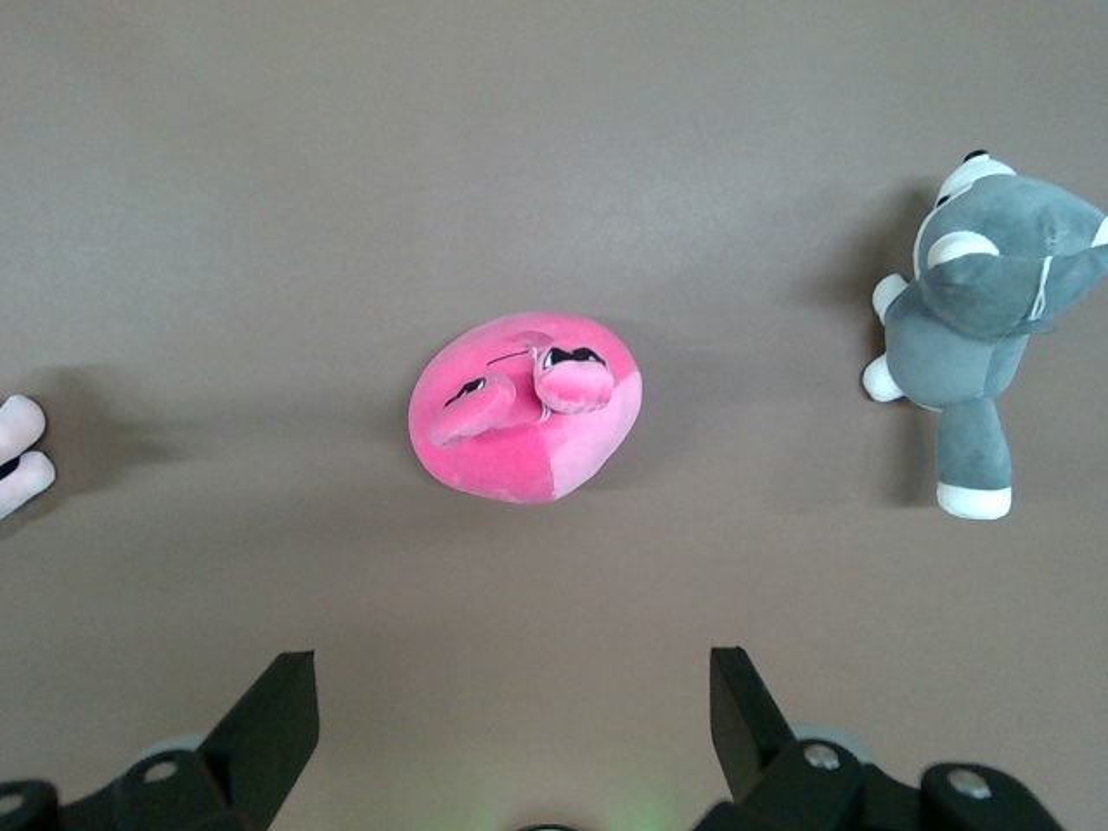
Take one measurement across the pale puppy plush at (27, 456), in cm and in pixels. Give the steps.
Real size ≈ 9.2 cm
Opposite edges: (27, 399), (27, 501)
Size in pixels = 501 - 399 = 102 px
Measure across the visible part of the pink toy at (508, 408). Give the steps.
Real size ≈ 19.0 cm
Opposite edges: (409, 408), (637, 408)
Size in pixels = 637 - 409 = 228 px
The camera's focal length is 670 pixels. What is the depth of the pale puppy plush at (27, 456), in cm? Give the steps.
Distance from the camera = focal length · real size / size in pixels = 670 · 9.2 / 102 = 60.4 cm
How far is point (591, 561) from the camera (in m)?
0.639
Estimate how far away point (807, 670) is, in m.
0.658
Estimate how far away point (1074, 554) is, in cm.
63.3
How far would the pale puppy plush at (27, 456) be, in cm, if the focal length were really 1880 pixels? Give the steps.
Distance from the camera = focal length · real size / size in pixels = 1880 · 9.2 / 102 = 169.6 cm
